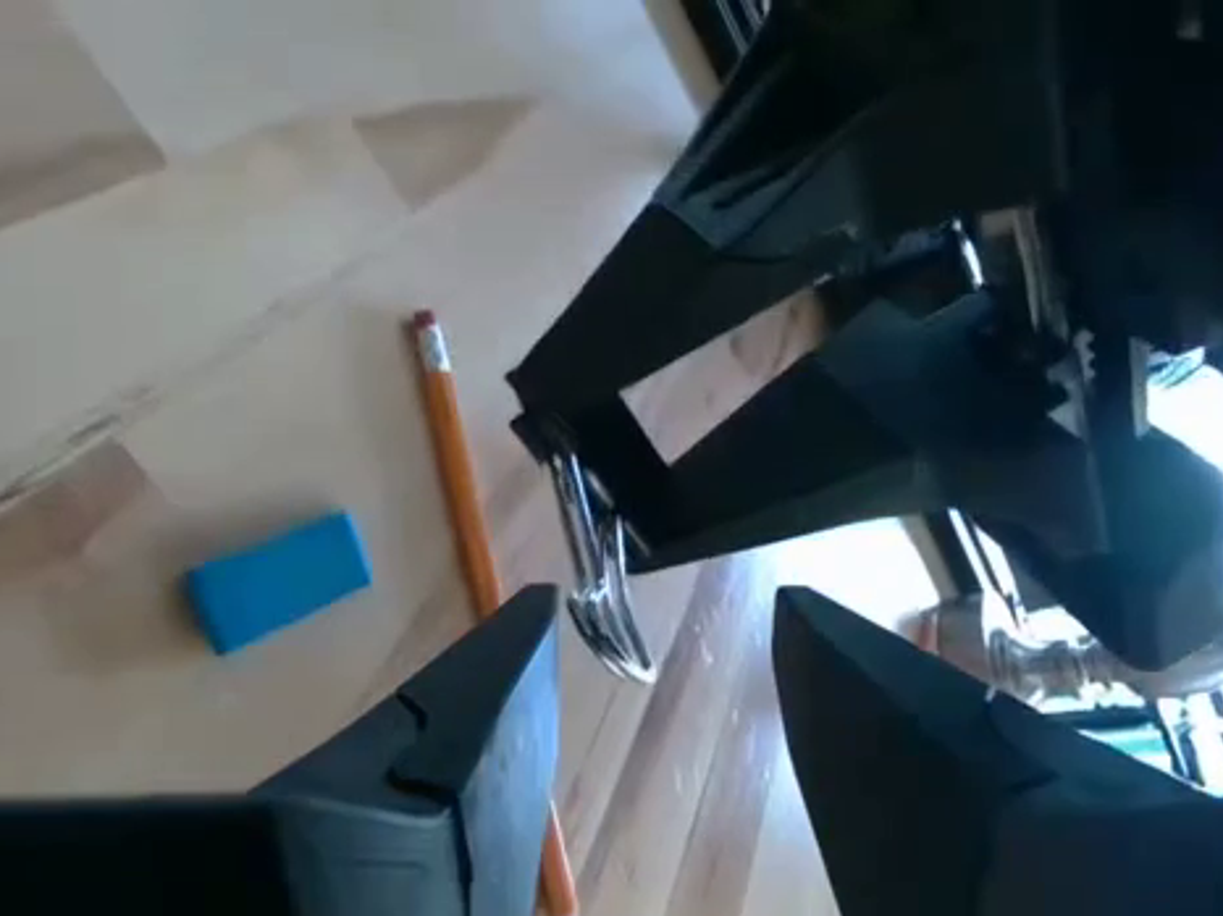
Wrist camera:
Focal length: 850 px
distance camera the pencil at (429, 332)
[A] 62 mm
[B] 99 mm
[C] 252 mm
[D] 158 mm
C
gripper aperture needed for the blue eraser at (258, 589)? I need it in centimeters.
1.9 cm.
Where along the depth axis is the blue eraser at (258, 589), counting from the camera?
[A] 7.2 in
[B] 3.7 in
A
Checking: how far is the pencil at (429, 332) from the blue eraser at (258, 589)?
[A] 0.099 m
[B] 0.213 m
A
